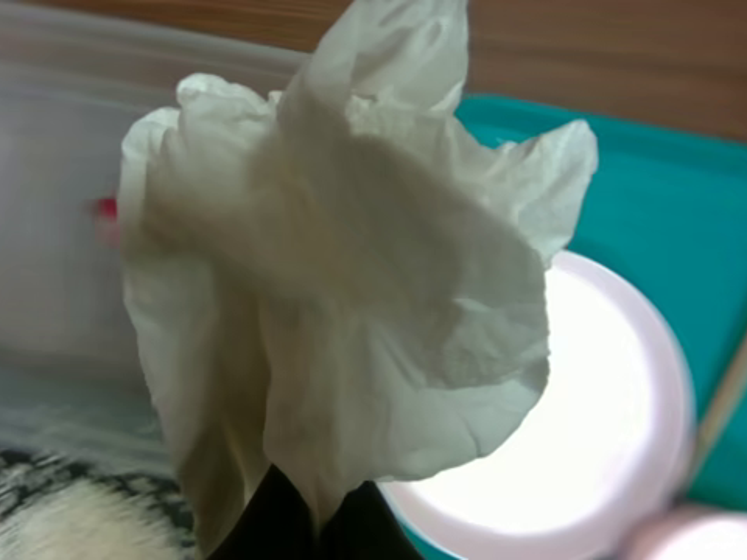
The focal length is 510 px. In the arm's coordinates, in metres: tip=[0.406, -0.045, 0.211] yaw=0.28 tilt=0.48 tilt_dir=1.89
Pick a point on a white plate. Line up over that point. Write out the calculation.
White plate: pixel (542, 503)
Where the gripper would land: (325, 345)
Error right in the image ≈ 0.132 m
Error up in the image ≈ -0.093 m
Image right, in the arm's axes = (cos(yaw), sin(yaw)) = (cos(0.28), sin(0.28)) = (0.961, 0.276)
Image up, in the arm's axes = (-sin(yaw), cos(yaw)) = (-0.276, 0.961)
Move = error right × image right + error up × image up = 0.132 × (0.961, 0.276) + (-0.093) × (-0.276, 0.961) = (0.153, -0.053) m
New position = tip + move = (0.406, -0.045) + (0.153, -0.053) = (0.559, -0.098) m
Distance to move = √(0.153² + (-0.053)²) = 0.162 m
Lined up before moving (within 0.02 m)? 0.162 ≥ 0.02, so no
